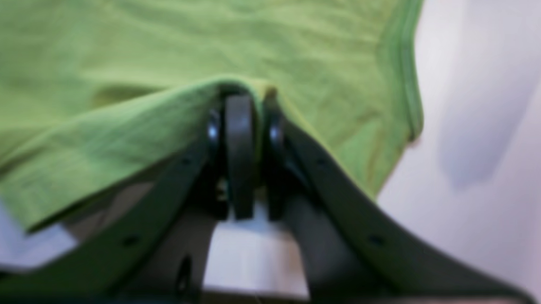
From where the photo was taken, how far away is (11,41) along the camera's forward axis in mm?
121

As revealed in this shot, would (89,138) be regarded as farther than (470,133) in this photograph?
No

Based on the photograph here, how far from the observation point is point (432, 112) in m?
0.209

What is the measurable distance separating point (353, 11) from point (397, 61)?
0.044m

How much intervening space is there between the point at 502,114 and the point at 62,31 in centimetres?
29.6

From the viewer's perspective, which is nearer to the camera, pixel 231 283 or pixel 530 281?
pixel 231 283

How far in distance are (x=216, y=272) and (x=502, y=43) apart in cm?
26.6

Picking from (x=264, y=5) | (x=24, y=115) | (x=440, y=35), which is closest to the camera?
(x=24, y=115)

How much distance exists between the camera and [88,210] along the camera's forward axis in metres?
0.135

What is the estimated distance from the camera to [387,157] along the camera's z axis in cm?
19.7

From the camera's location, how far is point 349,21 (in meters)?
0.185

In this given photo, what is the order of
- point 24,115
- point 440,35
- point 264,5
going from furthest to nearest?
1. point 440,35
2. point 264,5
3. point 24,115

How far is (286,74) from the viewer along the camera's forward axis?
0.167 m

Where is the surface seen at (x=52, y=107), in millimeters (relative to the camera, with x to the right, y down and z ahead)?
(-101, -21, 128)

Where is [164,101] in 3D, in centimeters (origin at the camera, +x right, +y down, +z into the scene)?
(-4.6, -2.2, 12.2)

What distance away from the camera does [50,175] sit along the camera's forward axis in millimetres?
124

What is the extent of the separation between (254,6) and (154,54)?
0.064 meters

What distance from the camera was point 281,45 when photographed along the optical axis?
167 mm

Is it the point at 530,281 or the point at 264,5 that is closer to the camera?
the point at 264,5

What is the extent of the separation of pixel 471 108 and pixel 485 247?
10.7 cm

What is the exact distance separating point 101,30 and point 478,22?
253 millimetres

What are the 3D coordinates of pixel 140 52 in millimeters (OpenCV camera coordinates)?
(-65, -50, 140)

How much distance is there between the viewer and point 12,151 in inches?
4.72
